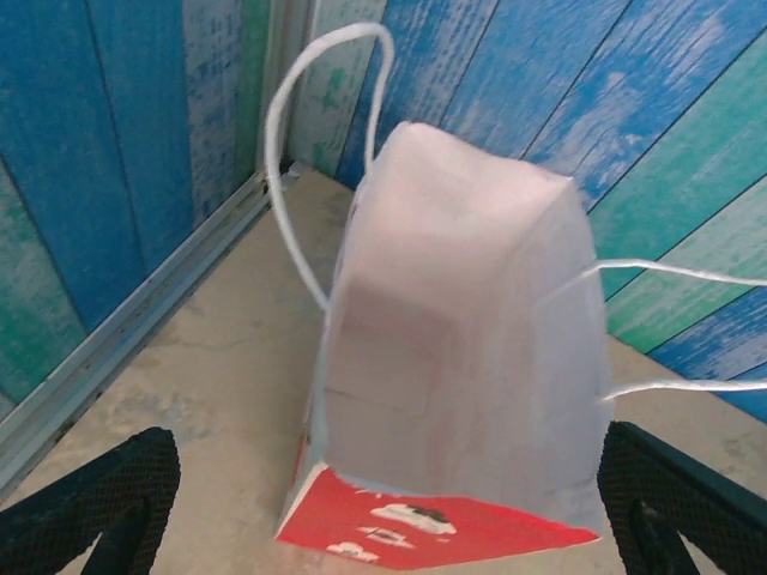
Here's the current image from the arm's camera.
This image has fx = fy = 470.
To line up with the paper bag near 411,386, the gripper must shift right.
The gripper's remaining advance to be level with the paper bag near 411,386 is 12.3 in.
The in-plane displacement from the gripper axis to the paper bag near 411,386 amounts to 1.0 in right and 9.3 in down.
